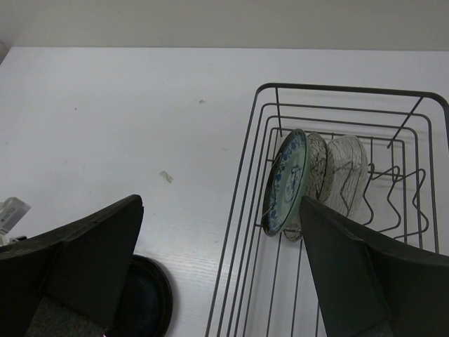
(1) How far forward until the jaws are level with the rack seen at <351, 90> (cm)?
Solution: 24.3cm from the fingertips.
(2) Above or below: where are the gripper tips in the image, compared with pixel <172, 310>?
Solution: In the image, the gripper tips are above pixel <172, 310>.
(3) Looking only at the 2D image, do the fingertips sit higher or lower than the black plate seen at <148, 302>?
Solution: In the 2D image, the fingertips appear higher than the black plate seen at <148, 302>.
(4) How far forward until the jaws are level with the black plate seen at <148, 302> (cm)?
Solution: 2.5cm from the fingertips.
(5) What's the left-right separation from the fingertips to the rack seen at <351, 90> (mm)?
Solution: Maybe 171mm right.
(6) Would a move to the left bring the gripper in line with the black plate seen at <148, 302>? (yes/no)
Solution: Yes.
